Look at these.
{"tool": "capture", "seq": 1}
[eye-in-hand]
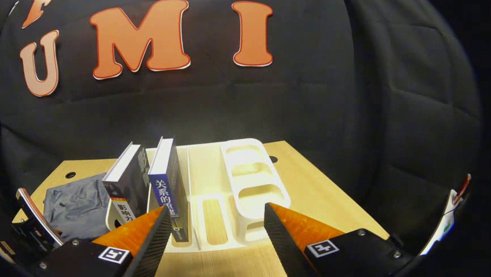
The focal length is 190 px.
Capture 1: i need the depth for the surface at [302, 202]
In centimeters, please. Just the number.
46.8
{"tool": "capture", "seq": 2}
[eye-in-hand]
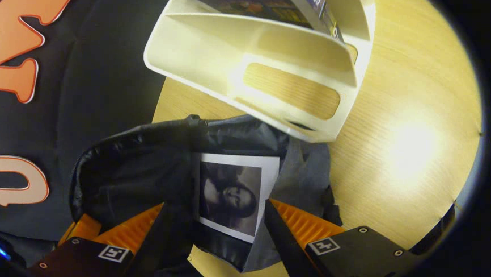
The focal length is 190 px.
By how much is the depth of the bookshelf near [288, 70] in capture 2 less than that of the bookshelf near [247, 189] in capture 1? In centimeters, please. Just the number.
8.7
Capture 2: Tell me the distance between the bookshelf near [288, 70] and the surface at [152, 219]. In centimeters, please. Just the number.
27.7
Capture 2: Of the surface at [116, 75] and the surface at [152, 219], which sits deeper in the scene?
surface at [116, 75]
